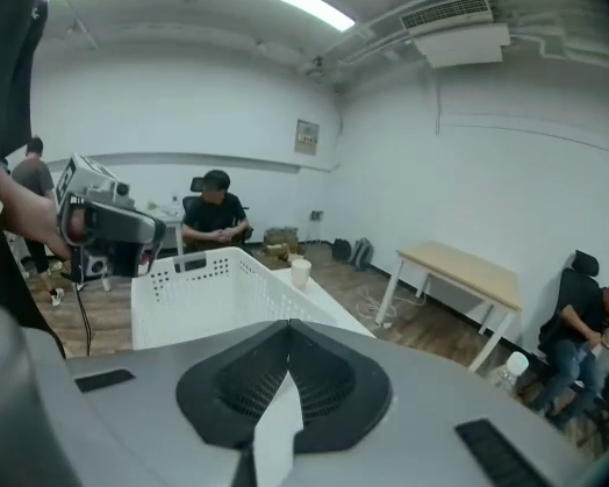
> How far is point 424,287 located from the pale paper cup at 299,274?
2.15 m
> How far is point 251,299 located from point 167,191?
2.53 m
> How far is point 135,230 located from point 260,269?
0.27 m
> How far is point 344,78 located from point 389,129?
1.31 m
